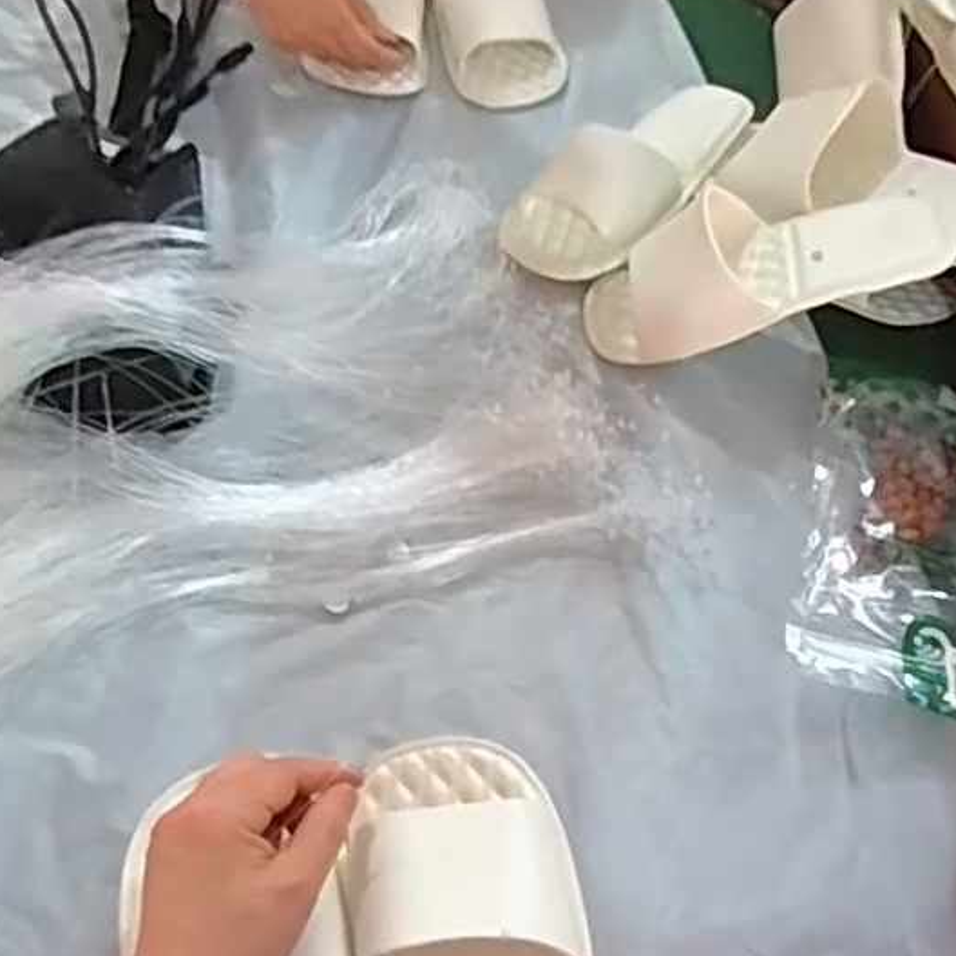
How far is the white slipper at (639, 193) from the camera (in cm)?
73.1
